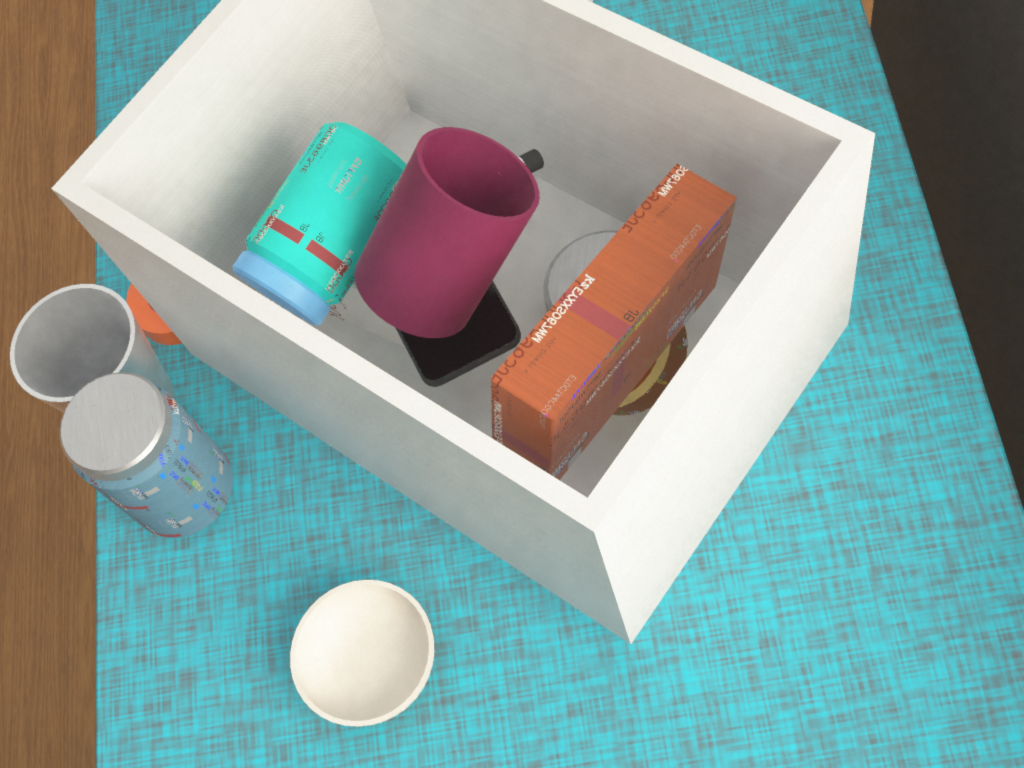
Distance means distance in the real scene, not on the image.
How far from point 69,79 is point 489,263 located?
1.552 metres

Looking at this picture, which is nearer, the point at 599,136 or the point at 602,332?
the point at 602,332

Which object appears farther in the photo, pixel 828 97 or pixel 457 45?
pixel 828 97

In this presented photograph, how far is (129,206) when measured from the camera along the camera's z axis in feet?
2.716

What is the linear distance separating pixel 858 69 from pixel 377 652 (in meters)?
0.538

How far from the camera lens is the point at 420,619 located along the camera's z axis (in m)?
0.851

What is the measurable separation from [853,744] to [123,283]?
1.993ft

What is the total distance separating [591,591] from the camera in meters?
0.778

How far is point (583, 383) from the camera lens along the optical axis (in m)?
0.704

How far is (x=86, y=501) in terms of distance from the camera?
1.799 meters

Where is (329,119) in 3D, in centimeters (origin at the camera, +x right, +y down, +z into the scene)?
(-12.8, -18.5, 95.5)

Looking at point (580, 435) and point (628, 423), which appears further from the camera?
point (628, 423)

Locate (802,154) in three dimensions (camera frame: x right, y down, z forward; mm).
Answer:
(160, -126, 749)

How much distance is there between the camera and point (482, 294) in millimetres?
800

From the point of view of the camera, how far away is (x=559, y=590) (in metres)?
0.842

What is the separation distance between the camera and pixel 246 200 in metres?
0.922

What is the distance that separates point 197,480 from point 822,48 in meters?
0.546
